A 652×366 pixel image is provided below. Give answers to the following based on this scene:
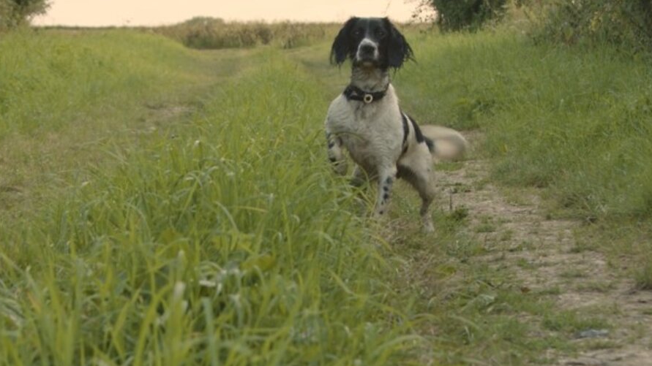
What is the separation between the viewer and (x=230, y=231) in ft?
10.9

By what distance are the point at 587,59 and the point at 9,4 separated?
1476 centimetres

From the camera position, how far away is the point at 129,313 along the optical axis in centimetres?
280

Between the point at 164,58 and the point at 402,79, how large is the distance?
39.7 ft

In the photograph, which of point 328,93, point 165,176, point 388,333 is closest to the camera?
point 388,333

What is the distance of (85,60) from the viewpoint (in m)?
17.1

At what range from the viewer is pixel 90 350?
2.72m

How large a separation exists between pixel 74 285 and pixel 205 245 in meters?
0.61

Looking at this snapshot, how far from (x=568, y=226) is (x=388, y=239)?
1.43 meters

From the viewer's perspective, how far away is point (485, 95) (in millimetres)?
11103

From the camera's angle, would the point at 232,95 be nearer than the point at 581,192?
No

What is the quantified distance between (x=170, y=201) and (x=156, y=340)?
158 centimetres

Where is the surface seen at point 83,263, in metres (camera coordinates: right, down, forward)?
(-0.77, 0.26, 3.06)

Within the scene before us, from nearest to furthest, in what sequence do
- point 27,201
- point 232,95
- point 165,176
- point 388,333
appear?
point 388,333
point 165,176
point 27,201
point 232,95

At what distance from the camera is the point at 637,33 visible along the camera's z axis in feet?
33.1

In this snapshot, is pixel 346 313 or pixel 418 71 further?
pixel 418 71

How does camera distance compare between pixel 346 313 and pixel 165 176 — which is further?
pixel 165 176

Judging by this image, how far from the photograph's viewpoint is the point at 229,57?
32.4 m

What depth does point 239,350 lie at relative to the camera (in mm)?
2328

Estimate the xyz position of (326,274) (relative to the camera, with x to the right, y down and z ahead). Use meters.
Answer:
(0.00, 0.34, 3.52)

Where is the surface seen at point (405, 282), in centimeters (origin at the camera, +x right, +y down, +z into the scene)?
(36, 45, 423)

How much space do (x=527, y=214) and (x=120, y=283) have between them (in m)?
4.05

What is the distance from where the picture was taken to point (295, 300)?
9.39 feet
